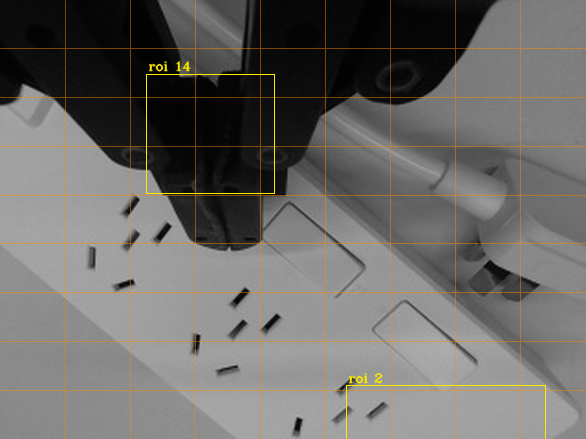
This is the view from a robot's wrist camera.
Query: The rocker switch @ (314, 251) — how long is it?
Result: approximately 1.1 in
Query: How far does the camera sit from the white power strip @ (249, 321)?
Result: approximately 4.9 in
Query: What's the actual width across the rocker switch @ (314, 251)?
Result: approximately 0.5 in
